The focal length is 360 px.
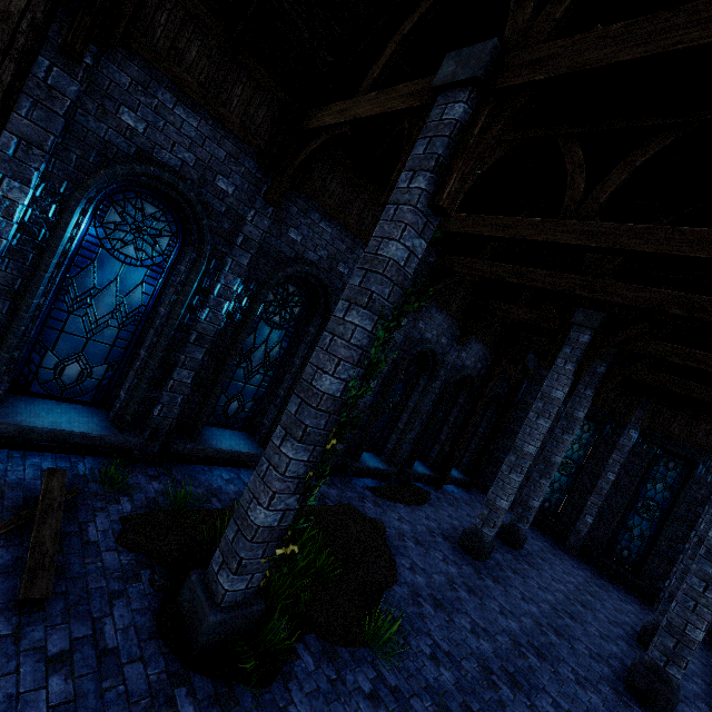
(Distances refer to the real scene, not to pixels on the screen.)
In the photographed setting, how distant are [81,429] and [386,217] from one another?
220 inches

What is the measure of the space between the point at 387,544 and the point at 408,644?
103 inches

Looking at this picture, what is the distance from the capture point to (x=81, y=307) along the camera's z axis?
18.5 feet

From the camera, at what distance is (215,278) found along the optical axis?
640 centimetres

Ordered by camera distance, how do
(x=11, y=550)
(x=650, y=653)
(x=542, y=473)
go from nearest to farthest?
(x=11, y=550) < (x=650, y=653) < (x=542, y=473)

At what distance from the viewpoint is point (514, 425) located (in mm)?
17344

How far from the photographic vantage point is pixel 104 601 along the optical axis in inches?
151

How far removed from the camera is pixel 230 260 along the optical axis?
6.40 meters

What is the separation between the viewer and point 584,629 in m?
8.57

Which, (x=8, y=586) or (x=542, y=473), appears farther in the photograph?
(x=542, y=473)

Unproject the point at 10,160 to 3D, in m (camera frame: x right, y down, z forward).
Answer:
(-4.20, -2.37, 4.33)

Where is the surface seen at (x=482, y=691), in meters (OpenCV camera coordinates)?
(1.83, 4.85, 5.15)

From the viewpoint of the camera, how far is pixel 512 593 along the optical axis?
8.57 meters

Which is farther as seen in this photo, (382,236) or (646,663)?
(646,663)

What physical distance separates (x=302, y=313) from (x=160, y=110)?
171 inches

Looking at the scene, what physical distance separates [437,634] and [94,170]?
344 inches

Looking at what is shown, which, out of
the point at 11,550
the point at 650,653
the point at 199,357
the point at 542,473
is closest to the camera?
the point at 11,550

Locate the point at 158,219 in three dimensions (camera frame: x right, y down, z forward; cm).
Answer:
(-327, -226, 589)

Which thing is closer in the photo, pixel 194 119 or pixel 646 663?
pixel 194 119

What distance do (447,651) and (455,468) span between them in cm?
1103

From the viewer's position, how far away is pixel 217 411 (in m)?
7.75

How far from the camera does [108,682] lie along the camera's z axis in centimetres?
318

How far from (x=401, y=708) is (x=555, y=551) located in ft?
40.3
